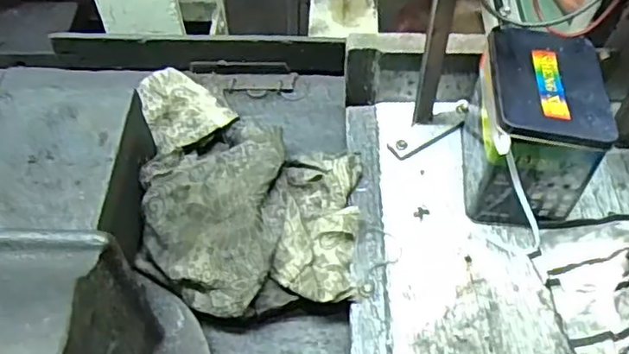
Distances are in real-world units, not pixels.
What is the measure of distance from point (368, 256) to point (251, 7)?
213.3 centimetres

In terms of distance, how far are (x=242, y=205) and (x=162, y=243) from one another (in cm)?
7.6

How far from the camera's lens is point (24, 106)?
51.1 centimetres

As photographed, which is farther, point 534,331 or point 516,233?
point 516,233

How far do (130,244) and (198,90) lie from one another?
18.9 centimetres

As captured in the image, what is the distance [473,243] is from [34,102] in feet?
1.33

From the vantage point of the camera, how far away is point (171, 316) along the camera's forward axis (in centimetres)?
51.8

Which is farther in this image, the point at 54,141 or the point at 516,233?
the point at 516,233

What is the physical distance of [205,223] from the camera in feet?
1.74

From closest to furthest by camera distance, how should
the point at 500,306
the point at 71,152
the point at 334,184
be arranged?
the point at 71,152 → the point at 500,306 → the point at 334,184

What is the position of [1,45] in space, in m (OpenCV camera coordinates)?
(-0.518, -0.218, 1.002)

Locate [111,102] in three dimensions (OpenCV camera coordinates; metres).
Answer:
(-0.170, -0.063, 0.507)

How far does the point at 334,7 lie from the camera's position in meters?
0.91

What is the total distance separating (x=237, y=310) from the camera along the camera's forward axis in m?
0.52

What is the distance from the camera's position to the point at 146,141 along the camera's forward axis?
562 mm

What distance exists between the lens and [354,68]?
2.072 ft

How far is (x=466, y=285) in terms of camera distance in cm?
53.7

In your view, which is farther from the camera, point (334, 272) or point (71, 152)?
point (334, 272)

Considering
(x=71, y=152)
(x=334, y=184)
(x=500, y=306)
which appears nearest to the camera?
(x=71, y=152)

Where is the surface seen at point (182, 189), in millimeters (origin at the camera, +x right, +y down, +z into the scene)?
(-115, 11, 529)

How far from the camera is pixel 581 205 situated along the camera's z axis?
0.58m

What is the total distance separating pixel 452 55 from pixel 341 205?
198 mm

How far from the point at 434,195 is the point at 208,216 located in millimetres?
219
